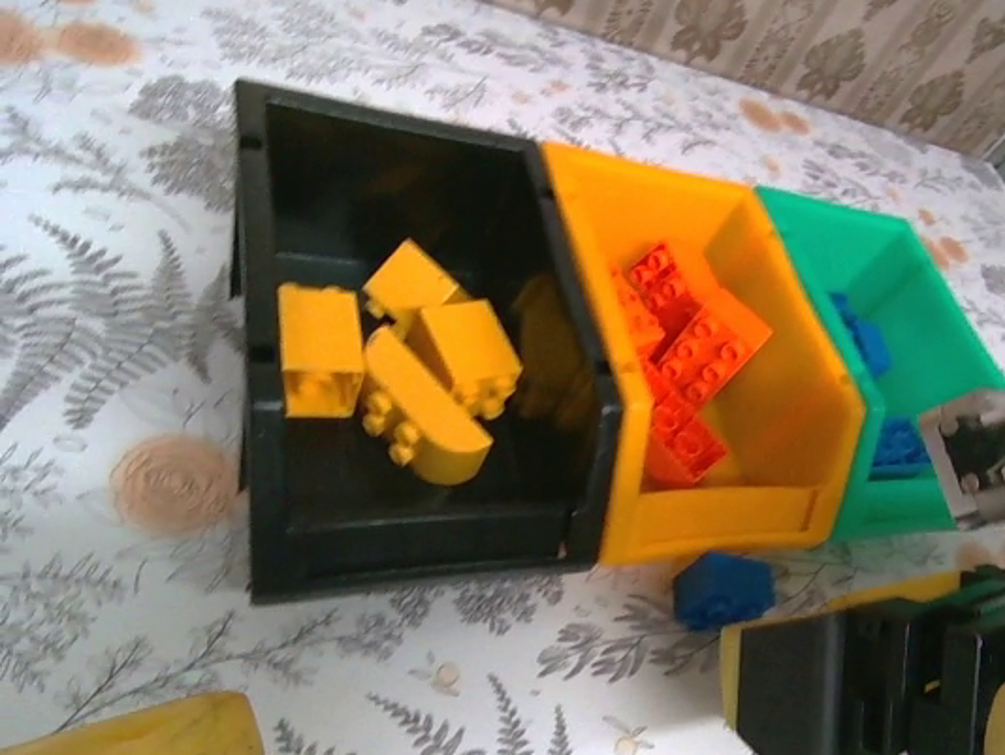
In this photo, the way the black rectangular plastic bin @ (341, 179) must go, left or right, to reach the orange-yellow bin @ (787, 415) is right.
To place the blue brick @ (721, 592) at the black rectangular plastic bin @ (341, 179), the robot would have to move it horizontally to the left in the image.
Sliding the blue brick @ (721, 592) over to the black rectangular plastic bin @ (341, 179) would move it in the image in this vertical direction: up.
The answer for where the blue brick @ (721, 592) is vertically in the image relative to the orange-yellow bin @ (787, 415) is down.
